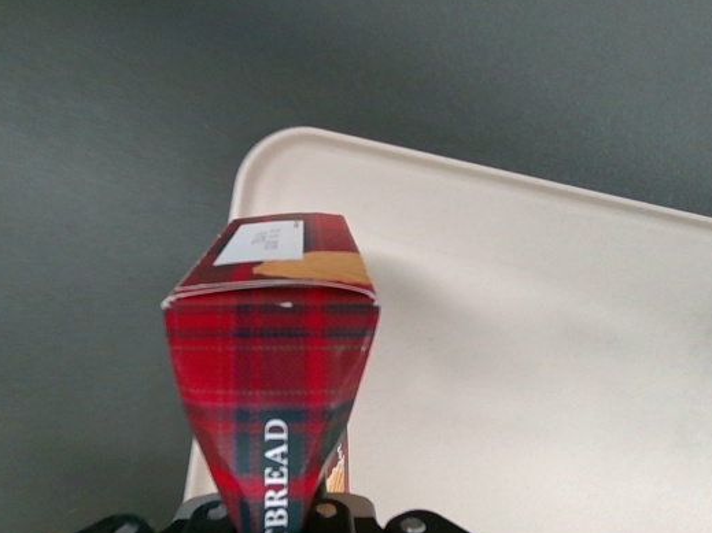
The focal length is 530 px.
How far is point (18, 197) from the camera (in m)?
0.259
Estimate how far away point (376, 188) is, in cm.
28.0
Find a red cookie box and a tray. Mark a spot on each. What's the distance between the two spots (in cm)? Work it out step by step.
Red cookie box: at (276, 370), depth ≈ 9.8 cm
Tray: at (535, 345), depth ≈ 30.7 cm
Difference in the image plane ≈ 13.4 cm
Depth difference = 30.7 − 9.8 = 20.9 cm
Total distance = √(difference in the image plane² + depth difference²) = √(13.4² + 20.9²) = 24.8 cm
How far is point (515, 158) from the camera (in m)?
0.289
